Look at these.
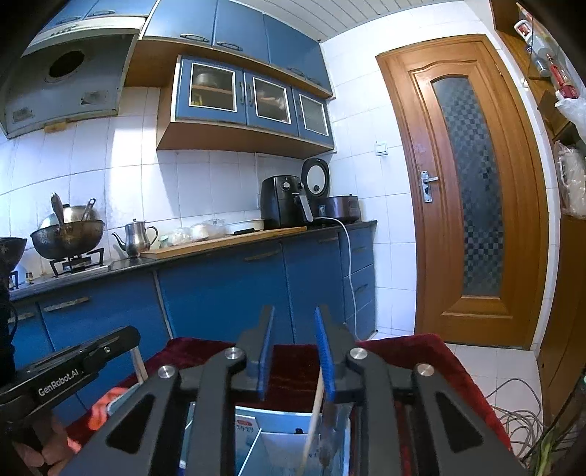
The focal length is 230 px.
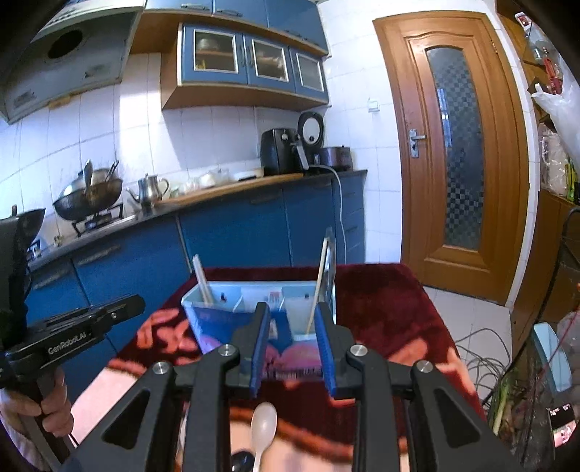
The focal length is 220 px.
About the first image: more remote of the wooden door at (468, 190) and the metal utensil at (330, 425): The wooden door
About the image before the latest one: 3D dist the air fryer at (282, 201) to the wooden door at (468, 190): 101.7 centimetres
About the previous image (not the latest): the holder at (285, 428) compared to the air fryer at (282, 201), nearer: The holder
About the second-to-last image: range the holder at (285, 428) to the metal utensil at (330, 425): 4.0 centimetres
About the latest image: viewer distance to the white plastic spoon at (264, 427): 18.5 centimetres
